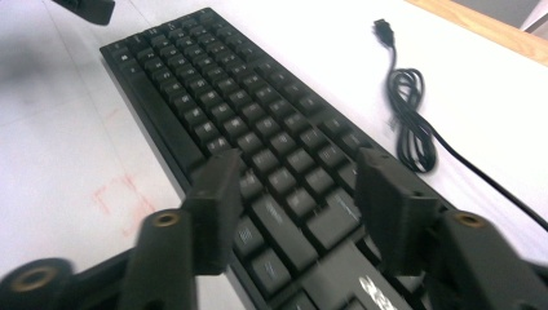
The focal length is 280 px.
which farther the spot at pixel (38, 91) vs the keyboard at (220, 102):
the spot at pixel (38, 91)
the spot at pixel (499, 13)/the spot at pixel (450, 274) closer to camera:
the spot at pixel (450, 274)
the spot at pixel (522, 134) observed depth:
9.1 inches
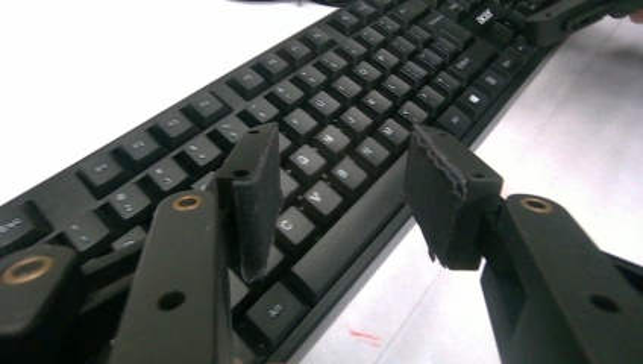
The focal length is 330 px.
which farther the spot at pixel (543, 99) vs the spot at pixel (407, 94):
the spot at pixel (543, 99)
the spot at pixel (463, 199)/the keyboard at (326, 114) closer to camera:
the spot at pixel (463, 199)
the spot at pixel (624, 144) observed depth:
8.6 inches
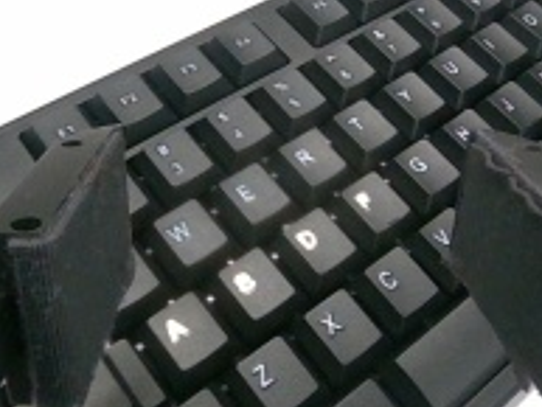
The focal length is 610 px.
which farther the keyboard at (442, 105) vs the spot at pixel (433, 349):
the keyboard at (442, 105)
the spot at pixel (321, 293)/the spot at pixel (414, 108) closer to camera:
the spot at pixel (321, 293)
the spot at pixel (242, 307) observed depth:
5.2 inches
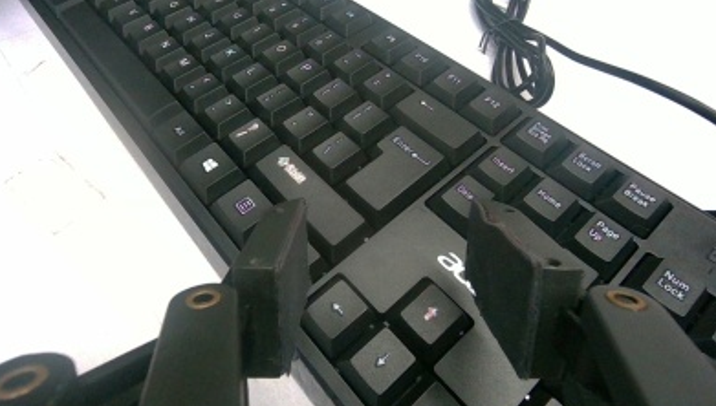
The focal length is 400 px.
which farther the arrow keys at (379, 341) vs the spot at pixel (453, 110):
the spot at pixel (453, 110)
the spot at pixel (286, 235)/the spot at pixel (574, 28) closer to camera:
the spot at pixel (286, 235)
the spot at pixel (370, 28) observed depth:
7.5 inches
